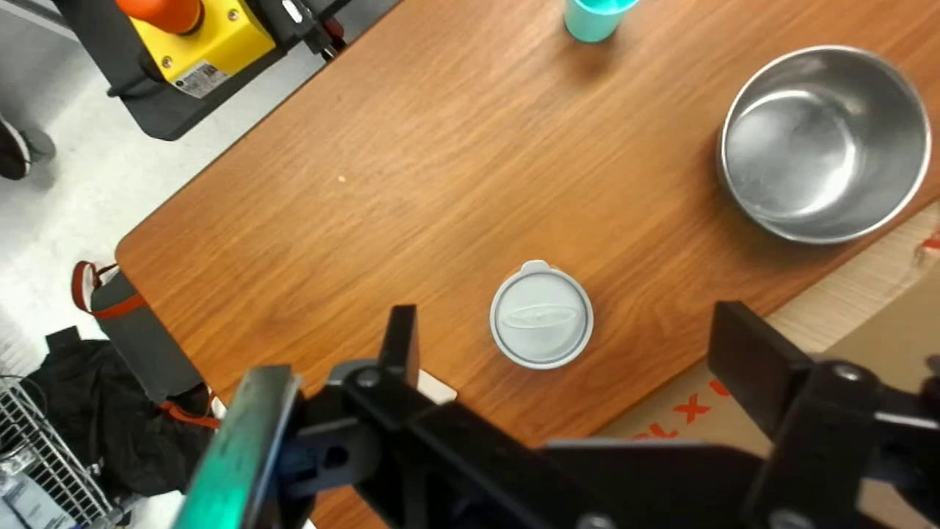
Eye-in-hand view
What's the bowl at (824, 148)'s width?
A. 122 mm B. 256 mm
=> A
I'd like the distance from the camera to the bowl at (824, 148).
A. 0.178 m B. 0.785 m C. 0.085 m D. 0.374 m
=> D
